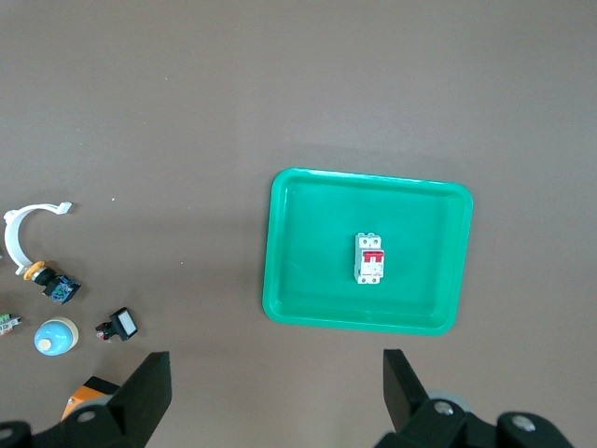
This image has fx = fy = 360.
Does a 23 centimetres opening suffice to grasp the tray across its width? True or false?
false
